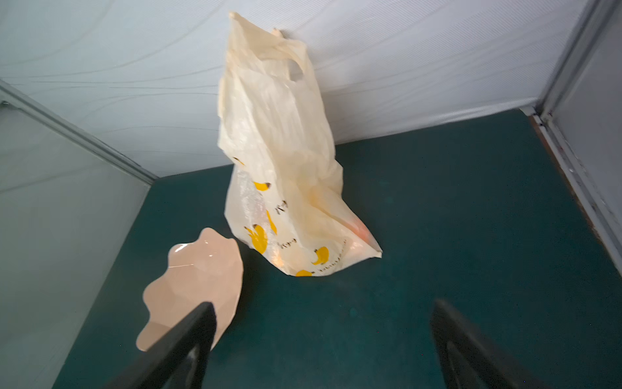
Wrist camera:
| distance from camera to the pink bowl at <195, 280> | 54.2 cm |
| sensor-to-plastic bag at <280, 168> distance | 25.3 cm |
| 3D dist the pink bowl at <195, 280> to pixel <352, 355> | 38.9 cm |
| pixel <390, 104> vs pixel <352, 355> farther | pixel <390, 104> |
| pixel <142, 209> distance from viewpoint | 79.4 cm |
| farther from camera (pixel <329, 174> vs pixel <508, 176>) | pixel <508, 176> |
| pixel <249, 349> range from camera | 43.8 cm |
